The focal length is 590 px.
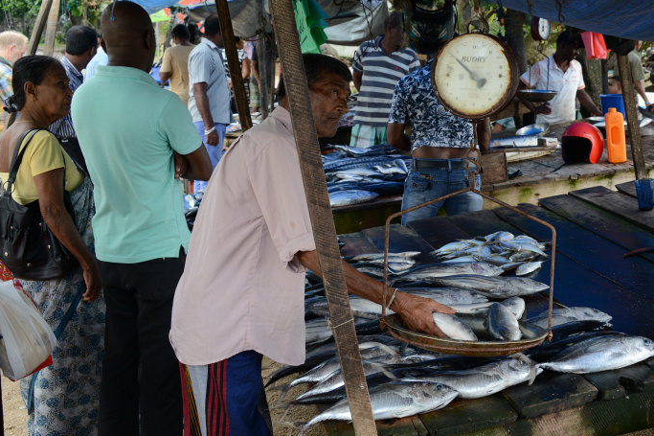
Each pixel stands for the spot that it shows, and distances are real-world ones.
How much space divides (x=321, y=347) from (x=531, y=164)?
14.0 feet

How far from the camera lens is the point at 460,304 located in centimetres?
267

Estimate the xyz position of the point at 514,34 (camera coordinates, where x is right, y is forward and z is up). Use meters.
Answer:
(2.87, 9.03, 2.81)

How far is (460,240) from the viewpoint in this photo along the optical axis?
3.88 metres

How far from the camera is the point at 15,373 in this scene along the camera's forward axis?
7.79 ft

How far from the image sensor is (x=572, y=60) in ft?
24.7

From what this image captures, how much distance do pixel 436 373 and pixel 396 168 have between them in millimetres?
3729

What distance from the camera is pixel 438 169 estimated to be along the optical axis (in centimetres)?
434

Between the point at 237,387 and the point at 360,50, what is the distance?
5504 millimetres

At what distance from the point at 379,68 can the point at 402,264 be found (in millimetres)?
3644

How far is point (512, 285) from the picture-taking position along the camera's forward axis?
3.02 m

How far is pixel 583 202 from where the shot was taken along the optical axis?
449 centimetres

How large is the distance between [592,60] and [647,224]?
715 cm

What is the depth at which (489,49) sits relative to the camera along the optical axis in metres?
2.54

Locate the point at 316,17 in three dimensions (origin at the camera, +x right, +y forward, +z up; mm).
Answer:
(-81, 4568, 1544)

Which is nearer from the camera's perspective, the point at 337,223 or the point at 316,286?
the point at 316,286

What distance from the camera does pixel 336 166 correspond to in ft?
20.5

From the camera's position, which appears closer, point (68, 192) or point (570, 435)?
point (570, 435)

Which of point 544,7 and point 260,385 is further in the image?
point 544,7

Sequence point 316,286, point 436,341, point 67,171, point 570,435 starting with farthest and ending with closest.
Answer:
point 316,286
point 67,171
point 570,435
point 436,341

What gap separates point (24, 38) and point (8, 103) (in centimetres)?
403

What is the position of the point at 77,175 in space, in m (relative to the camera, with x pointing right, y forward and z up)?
(-1.28, 3.04, 0.22)

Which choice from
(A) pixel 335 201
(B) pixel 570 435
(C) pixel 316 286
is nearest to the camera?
(B) pixel 570 435
